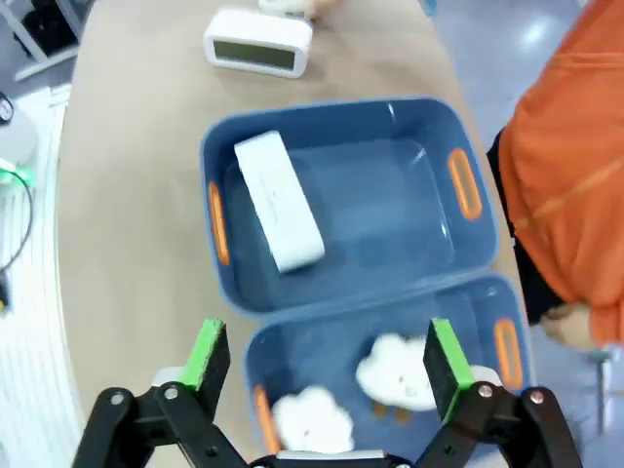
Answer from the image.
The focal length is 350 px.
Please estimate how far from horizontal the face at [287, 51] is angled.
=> about 88°
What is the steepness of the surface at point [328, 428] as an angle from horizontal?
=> about 19°
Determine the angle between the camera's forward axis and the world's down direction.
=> about 14°
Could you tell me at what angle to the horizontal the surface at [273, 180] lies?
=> about 1°
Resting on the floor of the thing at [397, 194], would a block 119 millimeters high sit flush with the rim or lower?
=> no
